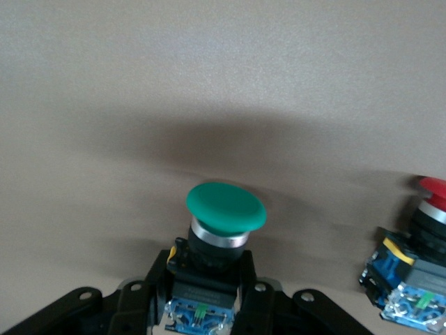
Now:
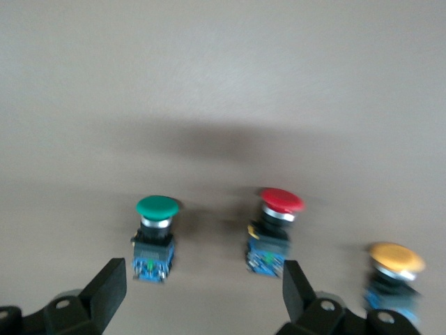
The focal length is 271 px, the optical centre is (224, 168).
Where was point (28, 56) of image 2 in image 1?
out of view
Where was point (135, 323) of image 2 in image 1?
out of view
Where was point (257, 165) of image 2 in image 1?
[410, 131]
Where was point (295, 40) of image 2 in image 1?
out of view
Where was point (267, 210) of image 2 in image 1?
[436, 212]
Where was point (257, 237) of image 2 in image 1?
[409, 261]
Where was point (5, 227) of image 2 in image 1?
out of view
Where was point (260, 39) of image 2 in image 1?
out of view
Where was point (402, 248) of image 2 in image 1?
out of view
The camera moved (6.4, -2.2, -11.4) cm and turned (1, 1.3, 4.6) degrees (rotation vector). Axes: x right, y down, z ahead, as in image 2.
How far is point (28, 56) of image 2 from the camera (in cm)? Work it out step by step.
Same point in image 1: out of view, so can't triangulate
Depth by eye: about 24.6 cm
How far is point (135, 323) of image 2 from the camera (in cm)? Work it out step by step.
Same point in image 1: out of view, so can't triangulate
Depth by eye: about 30.6 cm
